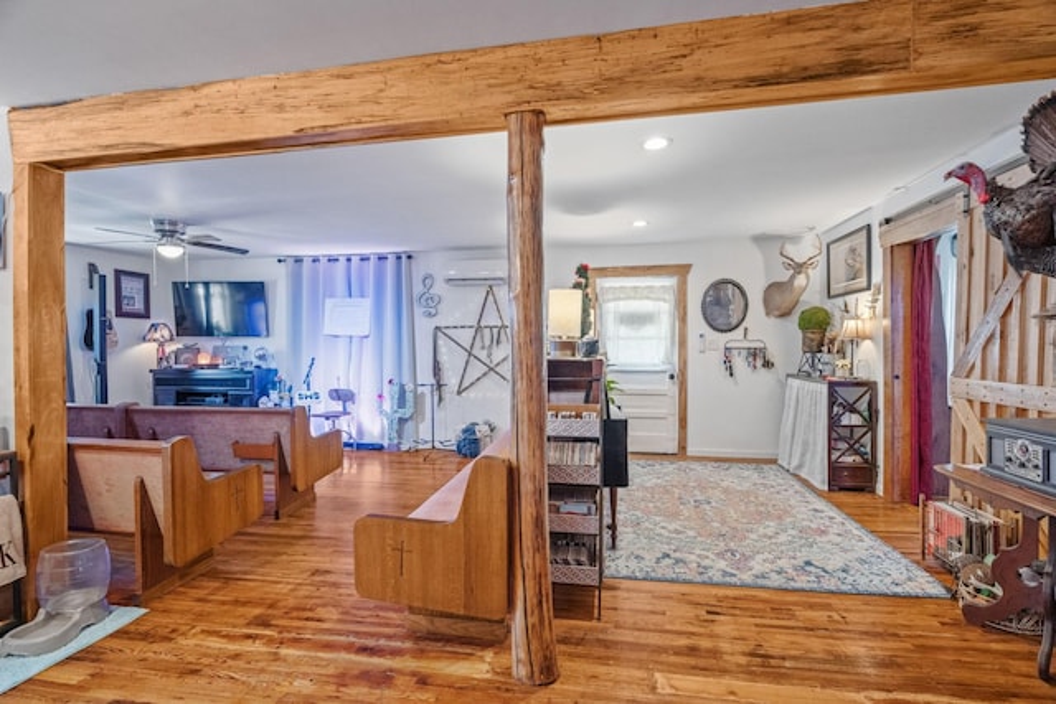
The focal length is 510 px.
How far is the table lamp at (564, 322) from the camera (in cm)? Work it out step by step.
Opposite edges: (565, 288), (563, 356)
Actual size ≈ 40.4 cm
Size in pixels = √((565 − 563)² + (356 − 288)²) = 68 px
Depth = focal length × actual size / size in pixels = 510 × 40.4 / 68 = 303.0 cm
